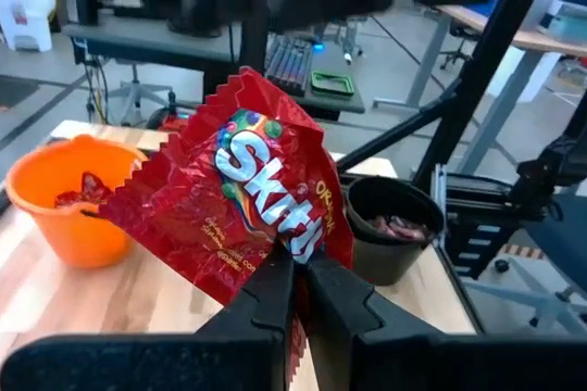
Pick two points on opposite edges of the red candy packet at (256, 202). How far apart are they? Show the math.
True size ~ 6.1 cm
Opposite edges: (185, 277), (322, 136)
Size in pixels = sqrt((322 - 185)**2 + (277 - 136)**2) = 197 px
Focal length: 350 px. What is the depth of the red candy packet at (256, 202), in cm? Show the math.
Distance from the camera = focal length * true size / size in pixels = 350 * 6.1 / 197 = 10.8 cm
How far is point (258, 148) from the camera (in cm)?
9.9
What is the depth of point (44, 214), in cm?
38.5
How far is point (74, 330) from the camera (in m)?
0.420
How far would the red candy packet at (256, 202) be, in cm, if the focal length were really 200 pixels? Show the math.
Distance from the camera = focal length * true size / size in pixels = 200 * 6.1 / 197 = 6.2 cm
